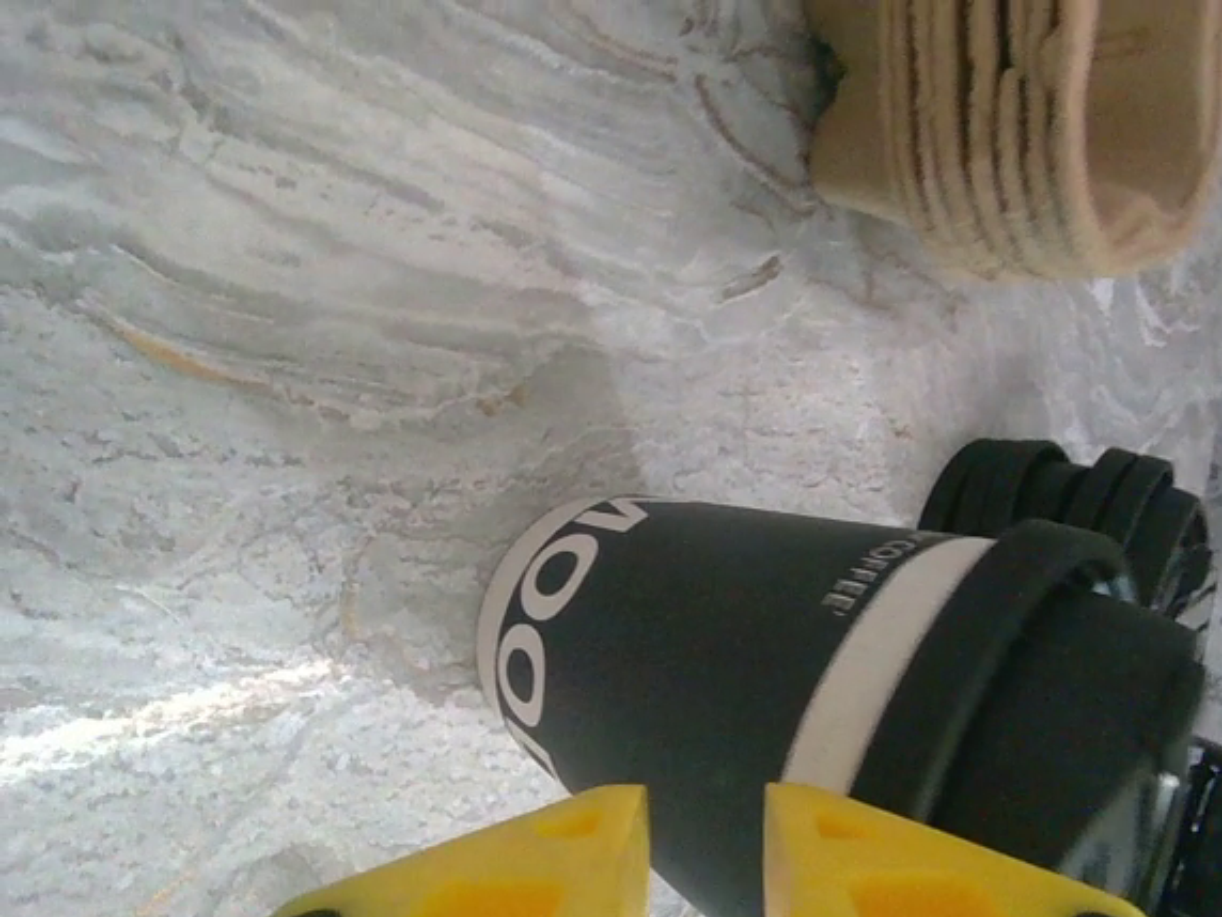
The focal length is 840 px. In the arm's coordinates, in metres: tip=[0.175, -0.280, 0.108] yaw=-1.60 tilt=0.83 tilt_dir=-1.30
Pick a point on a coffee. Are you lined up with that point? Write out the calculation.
Coffee: at (727, 685)
Spot straight below the gripper: (340, 621)
Error right in the image ≈ 0.025 m
Error up in the image ≈ 0.003 m
Image right, in the arm's axes = (cos(yaw), sin(yaw)) = (cos(-1.60), sin(-1.60)) = (-0.029, -1.000)
Image up, in the arm's axes = (-sin(yaw), cos(yaw)) = (1.000, -0.029)
Move = error right * image right + error up * image up = 0.025 * (-0.029, -1.000) + 0.003 * (1.000, -0.029) = (0.002, -0.025) m
Goal = tip + move = (0.175, -0.280) + (0.002, -0.025) = (0.177, -0.305) m
Distance to move = sqrt(0.002^2 + (-0.025)^2) = 0.025 m
Lined up (within 0.02 m)? 0.025 >= 0.02, so no
